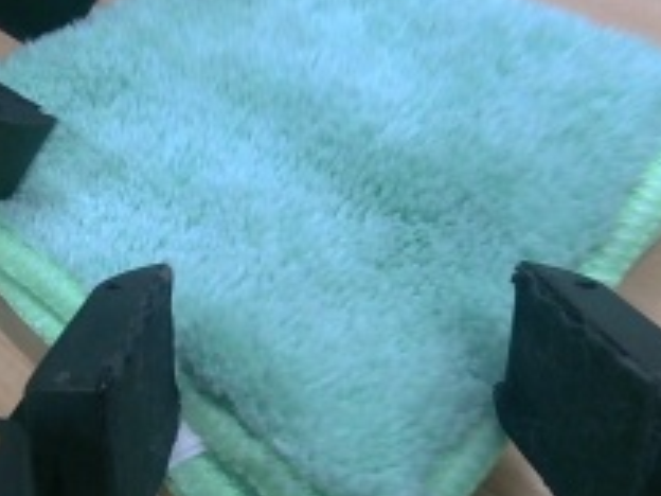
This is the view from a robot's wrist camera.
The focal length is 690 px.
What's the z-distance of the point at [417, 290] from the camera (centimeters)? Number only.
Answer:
11.6
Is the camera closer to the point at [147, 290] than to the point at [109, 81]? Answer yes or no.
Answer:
yes
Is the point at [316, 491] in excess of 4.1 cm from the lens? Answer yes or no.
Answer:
yes
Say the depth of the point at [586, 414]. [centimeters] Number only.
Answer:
7.6
